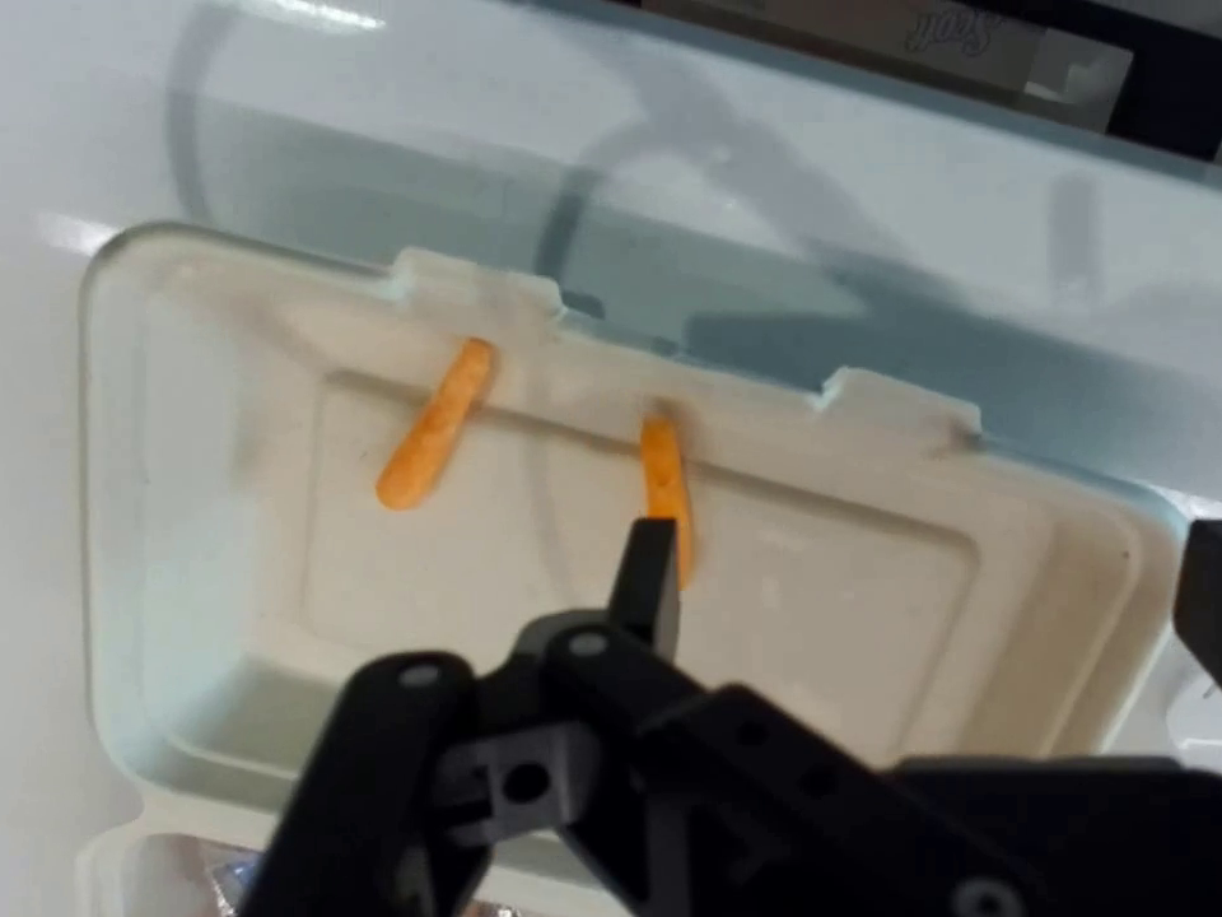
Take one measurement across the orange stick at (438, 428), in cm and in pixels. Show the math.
True size ≈ 4.5 cm
Endpoints: (389, 507), (491, 345)
Size in the image = √((491 - 389)² + (507 - 345)²) = 191 px
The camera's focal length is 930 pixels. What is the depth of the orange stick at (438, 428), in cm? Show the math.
Distance = focal length · true size / size in the image = 930 · 4.5 / 191 = 21.9 cm
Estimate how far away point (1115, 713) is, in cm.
20.7
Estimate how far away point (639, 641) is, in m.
0.119
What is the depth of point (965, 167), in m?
0.188
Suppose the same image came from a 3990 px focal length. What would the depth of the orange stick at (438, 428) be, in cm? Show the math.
Distance = focal length · true size / size in the image = 3990 · 4.5 / 191 = 94.0 cm
